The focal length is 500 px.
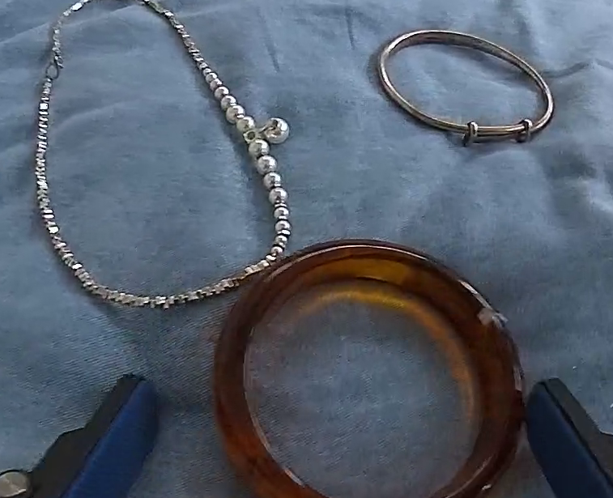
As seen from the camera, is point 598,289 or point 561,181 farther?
point 561,181

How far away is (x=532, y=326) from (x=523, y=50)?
0.132m

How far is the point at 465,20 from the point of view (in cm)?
19.8

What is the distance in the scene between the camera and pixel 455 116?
0.162m

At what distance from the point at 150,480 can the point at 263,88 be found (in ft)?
0.409

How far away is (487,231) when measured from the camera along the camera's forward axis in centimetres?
13.6

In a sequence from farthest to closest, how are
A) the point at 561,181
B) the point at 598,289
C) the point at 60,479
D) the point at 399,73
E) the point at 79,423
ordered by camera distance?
1. the point at 399,73
2. the point at 561,181
3. the point at 598,289
4. the point at 79,423
5. the point at 60,479

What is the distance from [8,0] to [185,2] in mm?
108

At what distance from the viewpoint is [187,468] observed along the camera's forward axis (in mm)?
100

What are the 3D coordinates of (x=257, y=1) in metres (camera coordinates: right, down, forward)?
(-0.022, -0.106, 0.195)

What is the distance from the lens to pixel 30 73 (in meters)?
0.166

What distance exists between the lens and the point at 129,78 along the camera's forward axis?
16.3 centimetres

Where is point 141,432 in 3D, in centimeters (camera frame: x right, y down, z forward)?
(-3.6, 3.9, 9.8)

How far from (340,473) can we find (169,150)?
103 millimetres

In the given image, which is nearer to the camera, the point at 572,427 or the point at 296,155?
the point at 572,427

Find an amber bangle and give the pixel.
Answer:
[366,390]

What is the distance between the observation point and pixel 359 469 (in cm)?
10.3

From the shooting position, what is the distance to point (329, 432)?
107mm
